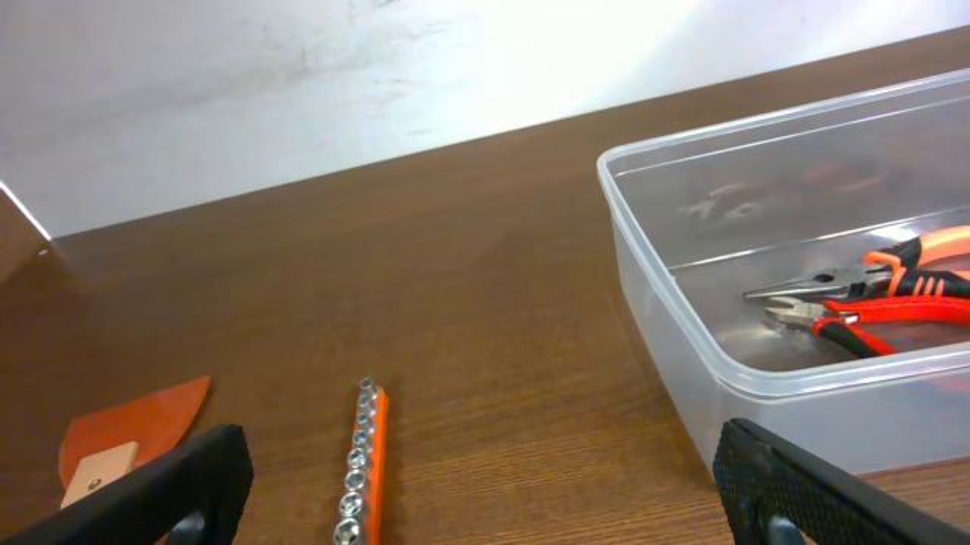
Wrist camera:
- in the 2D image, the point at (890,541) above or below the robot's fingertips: below
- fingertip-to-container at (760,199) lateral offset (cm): 17.8 to the right
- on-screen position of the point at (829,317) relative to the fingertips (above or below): above
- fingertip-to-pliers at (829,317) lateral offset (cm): 20.1 to the right
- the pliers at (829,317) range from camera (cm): 28.5
